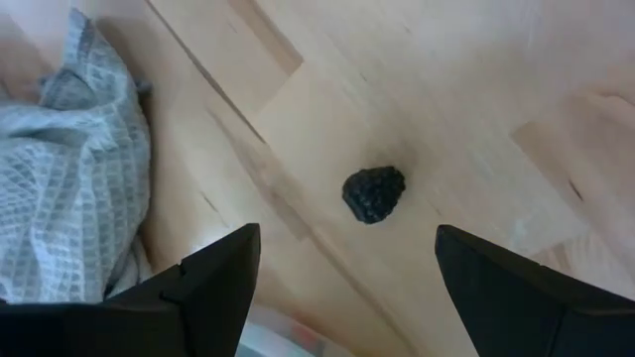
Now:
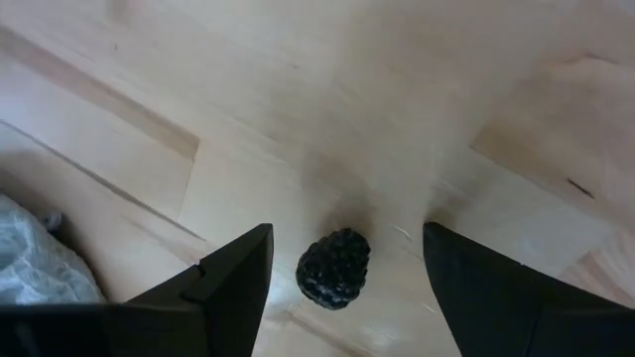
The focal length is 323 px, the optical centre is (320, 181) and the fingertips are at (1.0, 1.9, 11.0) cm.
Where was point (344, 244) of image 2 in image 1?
[388, 176]
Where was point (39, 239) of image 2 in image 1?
[130, 94]
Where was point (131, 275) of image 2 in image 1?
[184, 155]
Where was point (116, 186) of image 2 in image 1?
[210, 76]
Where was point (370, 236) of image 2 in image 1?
[408, 179]
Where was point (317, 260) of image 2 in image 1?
[363, 182]
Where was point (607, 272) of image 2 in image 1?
[569, 259]
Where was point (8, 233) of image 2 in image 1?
[105, 80]
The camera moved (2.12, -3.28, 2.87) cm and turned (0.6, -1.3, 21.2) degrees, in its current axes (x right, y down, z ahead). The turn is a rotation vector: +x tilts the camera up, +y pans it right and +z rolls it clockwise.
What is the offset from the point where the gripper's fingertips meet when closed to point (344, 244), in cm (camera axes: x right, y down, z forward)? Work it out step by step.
Match in image 1: (388, 176)
Lens distortion: small
Without the rotation = (388, 176) rotated by (-0.6, 1.3, -21.2) degrees = (390, 154)
Shift in y = 154 - 244 = -90 px
Pixels from centre = 154 - 181 = -27 px
Depth = (focal length × move down - pixels from centre × move ahead) / shift = (323 × (-3.28) - (-27) × 2.87) / (-90) = (-1059.44 - (-77.49)) / (-90) = -981.95 / (-90) = 10.9 cm
Right of the camera = (x - centre x) × depth / focal length = (344 - 320) × 10.9 / 323 = 0.8 cm
Down from the camera = (y - centre y) × depth / focal length = (244 - 181) × 10.9 / 323 = 2.1 cm
From the fingertips = (right, down, depth) - fingertips = (0.8, 2.1, 10.9) - (1.0, 1.9, 11.0) = (-0.2, 0.2, -0.1) cm
Between the fingers? yes
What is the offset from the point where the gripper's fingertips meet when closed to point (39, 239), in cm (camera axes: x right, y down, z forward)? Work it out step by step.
Match in image 1: (130, 94)
Lens distortion: small
Without the rotation = (130, 94) rotated by (-0.6, 1.3, -21.2) degrees = (122, 171)
Shift in x = 122 - 39 = 83 px
Pixels from centre = 122 - 320 = -198 px
Depth = (focal length × move right - pixels from centre × move ahead) / shift = (323 × 2.12 - (-198) × 2.87) / 83 = (684.76 - (-568.26)) / 83 = 1253.02 / 83 = 15.1 cm
Right of the camera ≈ -13.4 cm
Down from the camera ≈ 2.7 cm
From the fingertips = (right, down, depth) - fingertips = (-13.4, 2.7, 15.1) - (1.0, 1.9, 11.0) = (-14.4, 0.8, 4.1) cm
Between the fingers? no
